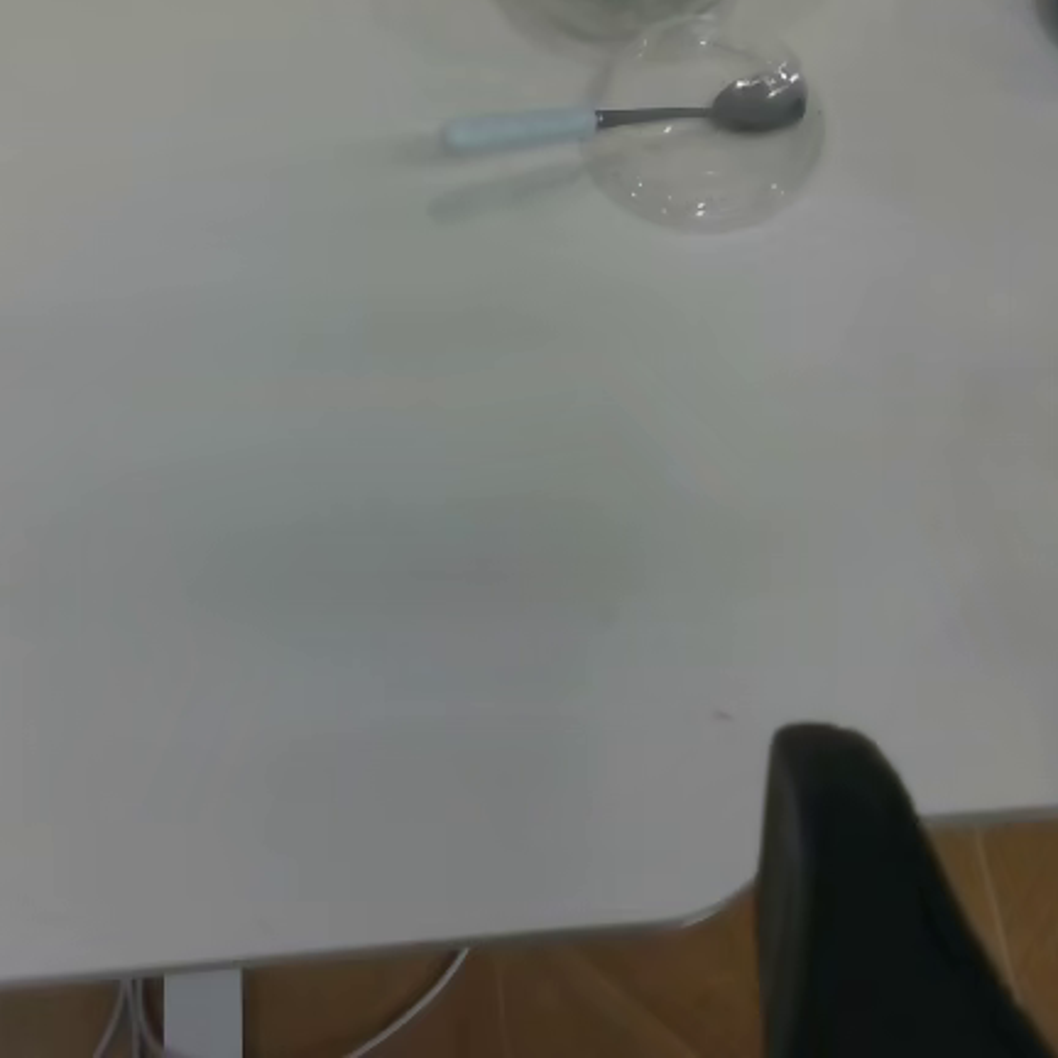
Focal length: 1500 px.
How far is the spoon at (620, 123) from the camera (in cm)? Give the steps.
Actual size: about 13.4 cm
Endpoints: (458, 151), (806, 93)
Apparent size = sqrt((806 - 458)^2 + (151 - 93)^2) = 353 px
Depth = focal length * actual size / apparent size = 1500 * 13.4 / 353 = 56.9 cm
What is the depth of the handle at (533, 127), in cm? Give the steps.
Actual size: about 5.9 cm
Endpoints: (442, 138), (595, 121)
Apparent size = sqrt((595 - 442)^2 + (138 - 121)^2) = 154 px
Depth = focal length * actual size / apparent size = 1500 * 5.9 / 154 = 57.5 cm
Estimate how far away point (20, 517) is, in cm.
50.9
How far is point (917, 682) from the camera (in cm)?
48.2
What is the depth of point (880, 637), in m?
0.488
